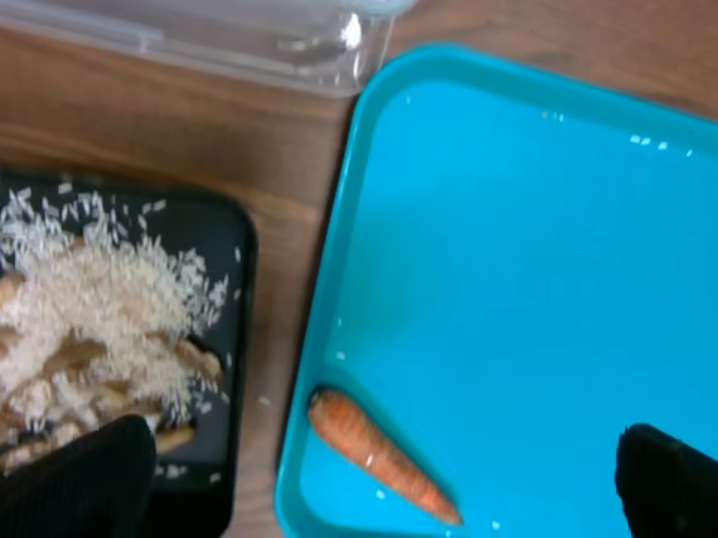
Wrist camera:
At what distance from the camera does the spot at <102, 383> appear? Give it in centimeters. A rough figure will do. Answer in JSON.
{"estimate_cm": 26}
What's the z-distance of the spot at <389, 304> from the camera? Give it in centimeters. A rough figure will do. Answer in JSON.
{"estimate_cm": 28}
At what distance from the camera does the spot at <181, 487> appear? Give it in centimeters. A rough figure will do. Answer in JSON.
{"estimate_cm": 29}
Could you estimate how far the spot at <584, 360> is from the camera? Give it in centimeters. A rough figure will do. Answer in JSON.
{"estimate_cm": 30}
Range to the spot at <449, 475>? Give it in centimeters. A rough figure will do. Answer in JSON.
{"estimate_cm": 30}
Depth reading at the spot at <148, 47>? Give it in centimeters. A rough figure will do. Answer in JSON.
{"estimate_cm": 24}
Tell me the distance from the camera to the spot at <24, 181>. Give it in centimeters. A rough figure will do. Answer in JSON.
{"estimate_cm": 25}
